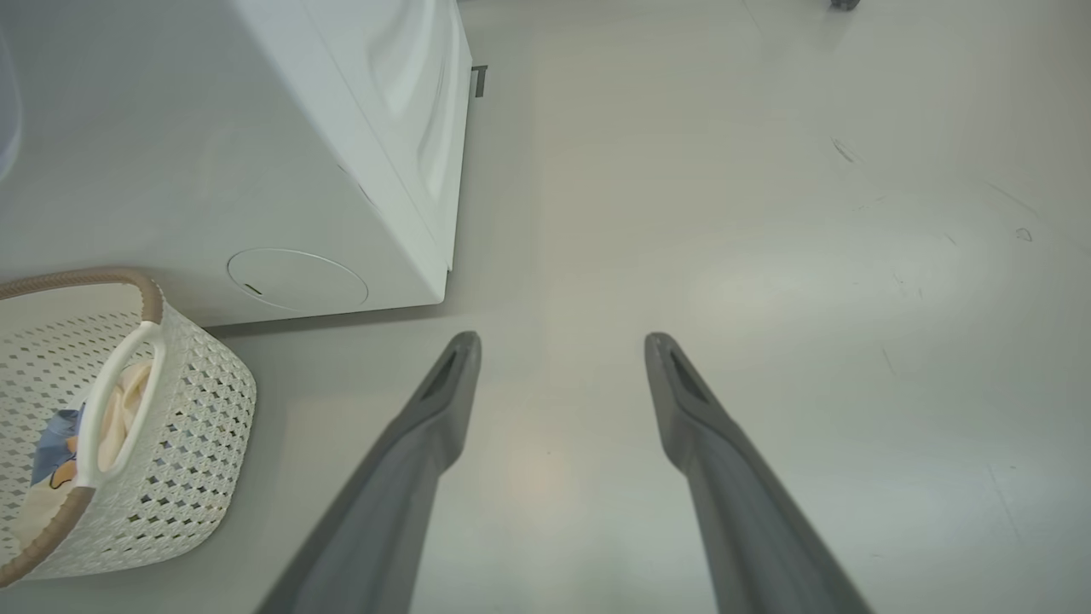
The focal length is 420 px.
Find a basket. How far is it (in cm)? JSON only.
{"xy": [89, 321], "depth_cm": 37.7}
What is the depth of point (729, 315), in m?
0.401
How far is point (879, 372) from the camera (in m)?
0.352
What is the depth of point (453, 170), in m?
0.507
